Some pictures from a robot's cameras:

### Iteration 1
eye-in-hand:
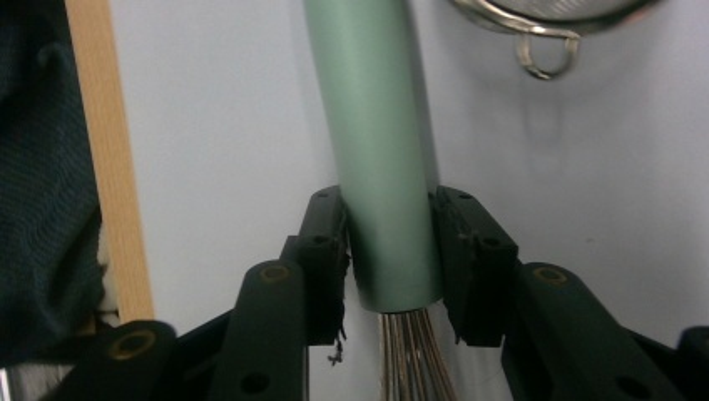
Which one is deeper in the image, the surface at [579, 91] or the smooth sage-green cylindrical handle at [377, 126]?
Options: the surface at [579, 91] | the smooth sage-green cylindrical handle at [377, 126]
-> the surface at [579, 91]

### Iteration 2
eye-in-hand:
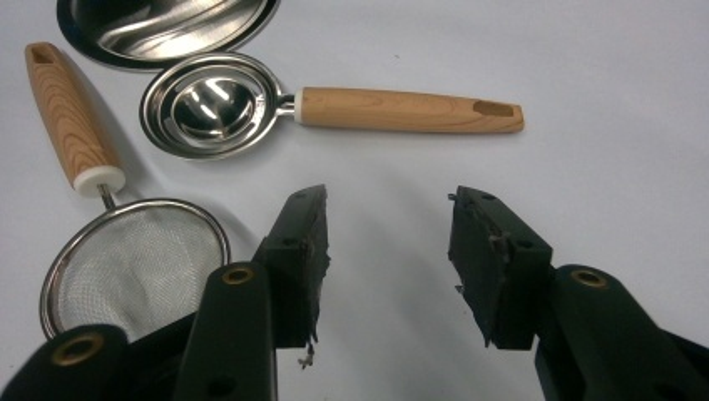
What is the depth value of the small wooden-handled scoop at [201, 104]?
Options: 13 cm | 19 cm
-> 19 cm

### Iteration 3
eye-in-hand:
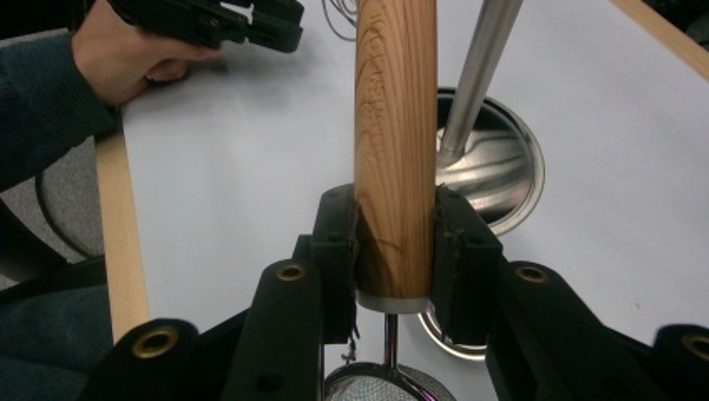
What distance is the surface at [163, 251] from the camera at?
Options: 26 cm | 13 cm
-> 26 cm
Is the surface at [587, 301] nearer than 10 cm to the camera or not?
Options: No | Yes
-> No
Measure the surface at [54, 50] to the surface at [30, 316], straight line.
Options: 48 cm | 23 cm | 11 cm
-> 23 cm
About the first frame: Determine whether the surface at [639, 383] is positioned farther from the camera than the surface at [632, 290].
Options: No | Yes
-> No

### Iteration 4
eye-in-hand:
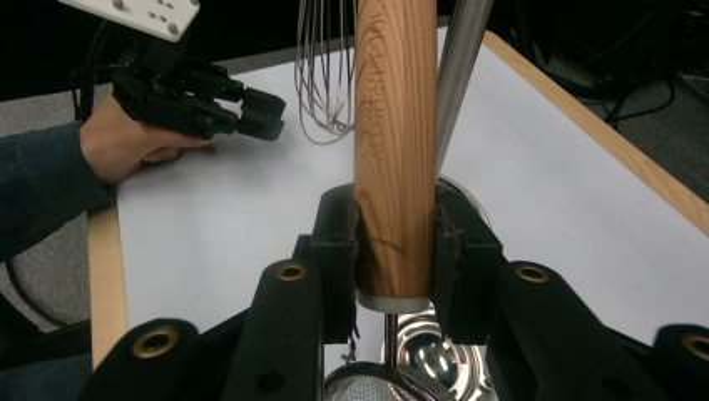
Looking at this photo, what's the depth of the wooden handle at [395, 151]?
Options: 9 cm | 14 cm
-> 9 cm
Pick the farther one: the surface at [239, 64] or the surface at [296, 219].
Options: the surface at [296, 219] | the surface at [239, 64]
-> the surface at [239, 64]

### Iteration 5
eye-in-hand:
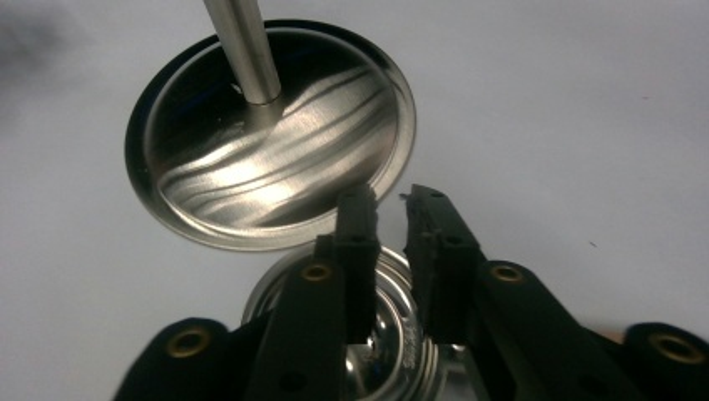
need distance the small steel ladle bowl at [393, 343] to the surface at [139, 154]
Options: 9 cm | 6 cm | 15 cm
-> 15 cm
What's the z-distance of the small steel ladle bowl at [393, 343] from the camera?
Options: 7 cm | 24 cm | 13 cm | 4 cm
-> 13 cm
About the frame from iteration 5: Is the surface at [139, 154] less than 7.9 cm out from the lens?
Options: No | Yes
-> No
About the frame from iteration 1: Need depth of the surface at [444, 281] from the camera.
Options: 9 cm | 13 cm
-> 9 cm
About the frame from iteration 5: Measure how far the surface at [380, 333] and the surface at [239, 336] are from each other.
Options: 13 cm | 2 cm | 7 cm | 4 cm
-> 7 cm
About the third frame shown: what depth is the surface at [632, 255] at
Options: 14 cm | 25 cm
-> 25 cm
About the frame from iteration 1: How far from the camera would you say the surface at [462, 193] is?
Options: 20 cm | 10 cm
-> 10 cm
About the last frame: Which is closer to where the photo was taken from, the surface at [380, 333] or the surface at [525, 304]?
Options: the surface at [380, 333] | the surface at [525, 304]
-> the surface at [525, 304]
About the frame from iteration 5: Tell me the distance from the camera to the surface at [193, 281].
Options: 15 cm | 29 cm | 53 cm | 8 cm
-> 15 cm
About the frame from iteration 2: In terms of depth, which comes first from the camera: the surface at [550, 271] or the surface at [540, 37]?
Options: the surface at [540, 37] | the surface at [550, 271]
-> the surface at [550, 271]
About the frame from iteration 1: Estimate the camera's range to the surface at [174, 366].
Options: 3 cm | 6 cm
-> 6 cm
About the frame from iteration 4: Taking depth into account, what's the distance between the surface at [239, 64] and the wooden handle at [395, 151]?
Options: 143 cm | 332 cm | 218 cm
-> 143 cm
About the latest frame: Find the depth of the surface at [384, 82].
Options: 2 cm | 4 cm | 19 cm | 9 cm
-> 19 cm
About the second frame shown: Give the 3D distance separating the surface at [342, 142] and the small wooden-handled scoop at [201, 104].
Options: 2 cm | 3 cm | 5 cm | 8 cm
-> 8 cm
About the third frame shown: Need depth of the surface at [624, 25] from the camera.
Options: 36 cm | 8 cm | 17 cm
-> 36 cm
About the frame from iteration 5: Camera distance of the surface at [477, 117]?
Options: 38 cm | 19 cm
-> 19 cm
